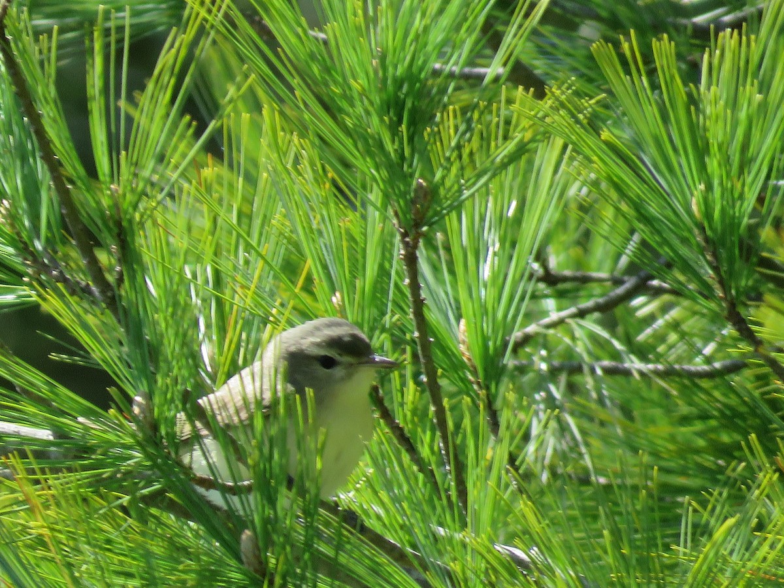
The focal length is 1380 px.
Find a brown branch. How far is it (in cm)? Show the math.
Pixel: (423, 334)
Opposite edges: (418, 181), (465, 509)
Apparent span = sqrt((465 - 418)^2 + (509 - 181)^2) = 331 px
True span: about 9.5 cm
Distance = focal length * true span / apparent span = 1380 * 9.5 / 331 = 39.6 cm
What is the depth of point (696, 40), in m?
0.54
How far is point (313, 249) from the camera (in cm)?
43.5
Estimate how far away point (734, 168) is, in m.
0.39
